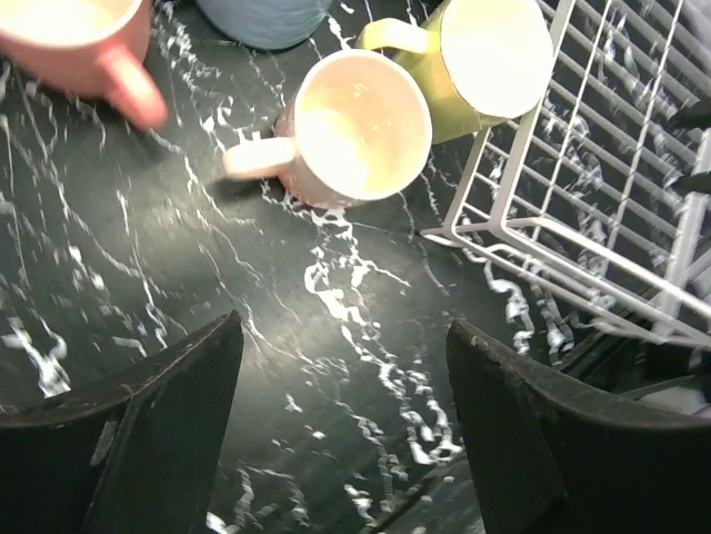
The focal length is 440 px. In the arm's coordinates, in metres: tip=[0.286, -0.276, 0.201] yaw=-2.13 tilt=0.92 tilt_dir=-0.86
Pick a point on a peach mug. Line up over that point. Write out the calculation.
Peach mug: at (356, 128)
Where the gripper would land: (255, 292)
Offset right in the image: about 0.060 m
Offset up in the image: about 0.113 m
Image right, in the arm's axes = (cos(yaw), sin(yaw)) = (cos(-2.13), sin(-2.13)) = (-0.531, -0.848)
Image up, in the arm's axes = (-sin(yaw), cos(yaw)) = (0.848, -0.531)
Move = offset right * image right + offset up * image up = 0.060 * (-0.531, -0.848) + 0.113 * (0.848, -0.531) = (0.064, -0.111) m
Goal = tip + move = (0.286, -0.276) + (0.064, -0.111) = (0.350, -0.387) m
Length of the move = sqrt(0.064^2 + (-0.111)^2) = 0.128 m
Lined up to begin with (within 0.02 m)? 0.128 >= 0.02, so no
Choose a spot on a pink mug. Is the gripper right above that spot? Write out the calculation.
Pink mug: at (67, 45)
Where the gripper would land: (255, 292)
Offset right in the image: about -0.099 m
Offset up in the image: about 0.116 m
Image right, in the arm's axes = (cos(yaw), sin(yaw)) = (cos(-2.13), sin(-2.13)) = (-0.531, -0.848)
Image up, in the arm's axes = (-sin(yaw), cos(yaw)) = (0.848, -0.531)
Move = offset right * image right + offset up * image up = -0.099 * (-0.531, -0.848) + 0.116 * (0.848, -0.531) = (0.151, 0.022) m
Goal = tip + move = (0.286, -0.276) + (0.151, 0.022) = (0.437, -0.254) m
Length of the move = sqrt(0.151^2 + 0.022^2) = 0.153 m
Lined up (within 0.02 m)? 0.153 >= 0.02, so no
